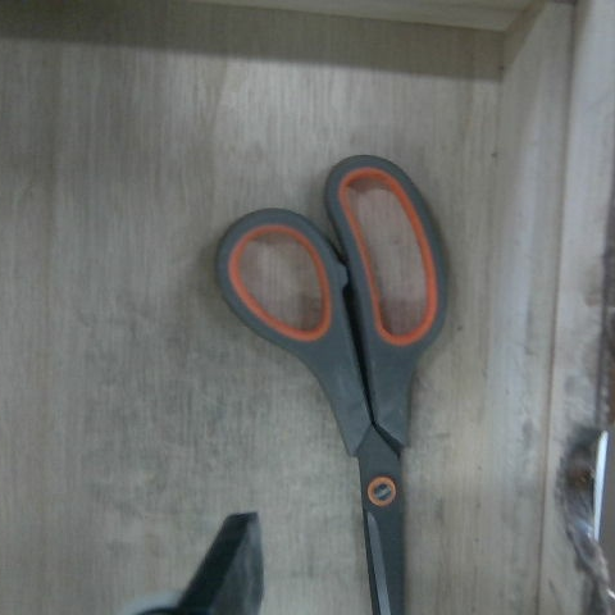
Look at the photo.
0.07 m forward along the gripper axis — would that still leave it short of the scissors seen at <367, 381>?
No
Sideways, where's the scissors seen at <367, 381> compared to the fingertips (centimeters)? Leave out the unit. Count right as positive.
-2.2
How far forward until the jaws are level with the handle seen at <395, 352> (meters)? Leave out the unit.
0.053
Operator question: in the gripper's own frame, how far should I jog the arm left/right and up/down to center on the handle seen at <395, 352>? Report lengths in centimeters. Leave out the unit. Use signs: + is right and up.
(-1.2, 3.7)
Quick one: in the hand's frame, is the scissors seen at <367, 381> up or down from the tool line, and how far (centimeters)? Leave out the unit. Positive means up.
2.7
